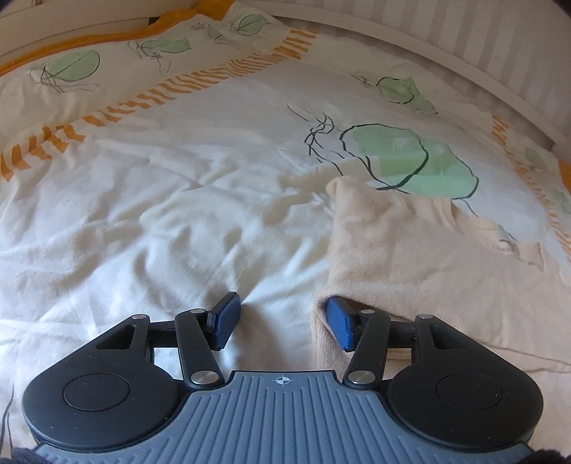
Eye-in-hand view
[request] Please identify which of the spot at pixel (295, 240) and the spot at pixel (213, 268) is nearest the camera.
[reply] spot at pixel (213, 268)
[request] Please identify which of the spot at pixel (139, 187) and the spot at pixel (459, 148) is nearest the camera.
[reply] spot at pixel (139, 187)
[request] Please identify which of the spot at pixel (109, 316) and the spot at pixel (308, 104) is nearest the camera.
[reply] spot at pixel (109, 316)
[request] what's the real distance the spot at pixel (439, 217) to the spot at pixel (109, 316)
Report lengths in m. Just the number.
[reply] 0.295
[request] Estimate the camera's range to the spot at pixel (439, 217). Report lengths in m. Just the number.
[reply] 0.244
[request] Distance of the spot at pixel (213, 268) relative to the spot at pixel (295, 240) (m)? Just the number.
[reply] 0.064
